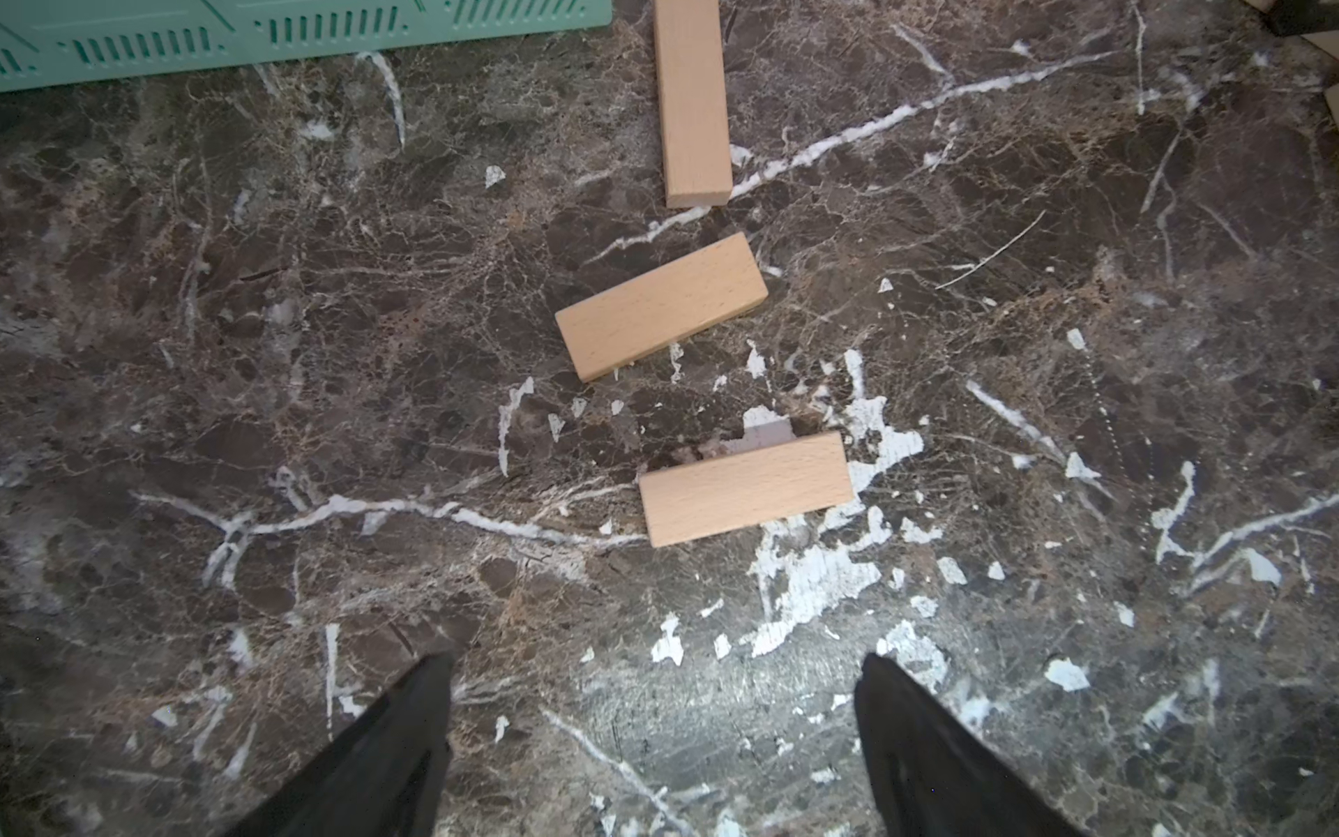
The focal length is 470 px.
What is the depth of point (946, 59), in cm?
22.6
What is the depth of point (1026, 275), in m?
0.223
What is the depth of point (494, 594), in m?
0.207
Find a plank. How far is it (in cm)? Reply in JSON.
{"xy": [704, 498], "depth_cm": 19.8}
